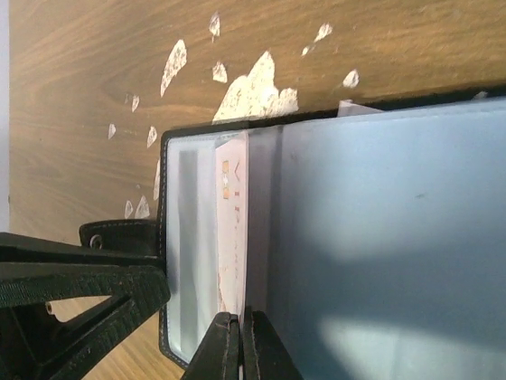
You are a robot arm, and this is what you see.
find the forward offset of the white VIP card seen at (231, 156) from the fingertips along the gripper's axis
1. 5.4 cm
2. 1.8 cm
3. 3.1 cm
3
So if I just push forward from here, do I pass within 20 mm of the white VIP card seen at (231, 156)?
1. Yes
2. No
2
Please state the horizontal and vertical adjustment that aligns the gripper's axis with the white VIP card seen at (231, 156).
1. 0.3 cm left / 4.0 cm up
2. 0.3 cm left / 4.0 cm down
1
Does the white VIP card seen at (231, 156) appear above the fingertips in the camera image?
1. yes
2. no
1
